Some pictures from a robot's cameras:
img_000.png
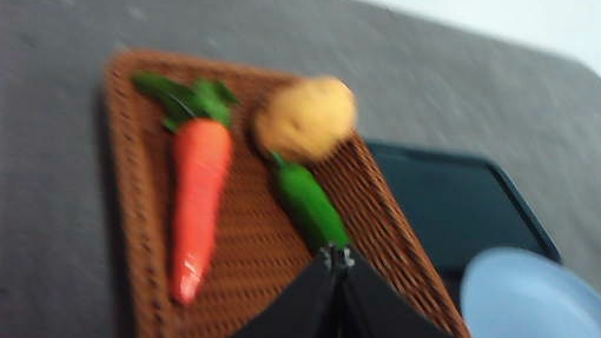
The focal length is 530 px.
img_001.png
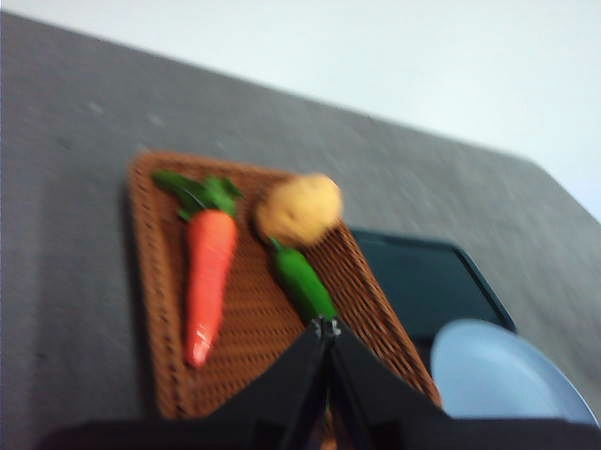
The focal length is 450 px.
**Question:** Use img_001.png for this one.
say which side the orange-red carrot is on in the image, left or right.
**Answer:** left

